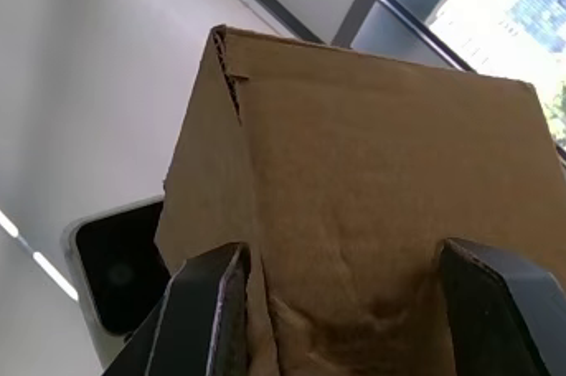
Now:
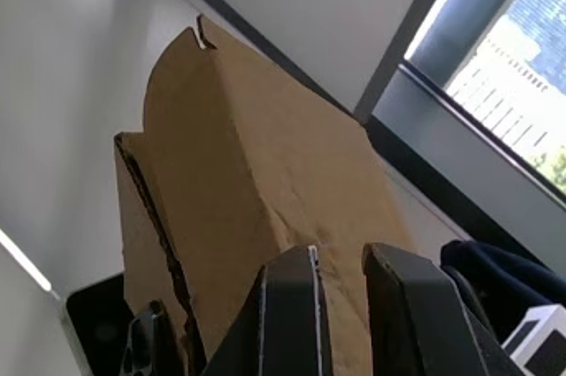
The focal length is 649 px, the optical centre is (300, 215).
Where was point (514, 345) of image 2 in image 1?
hidden
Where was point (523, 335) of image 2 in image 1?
hidden
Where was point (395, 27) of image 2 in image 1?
out of view
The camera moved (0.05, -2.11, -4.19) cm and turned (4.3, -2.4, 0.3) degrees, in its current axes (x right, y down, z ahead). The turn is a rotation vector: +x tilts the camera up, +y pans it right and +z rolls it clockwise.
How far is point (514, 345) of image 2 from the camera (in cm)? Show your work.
Match in image 1: hidden, so can't triangulate
Estimated depth ≈ 73.4 cm
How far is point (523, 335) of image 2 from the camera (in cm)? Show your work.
Match in image 1: hidden, so can't triangulate
Estimated depth ≈ 73.2 cm
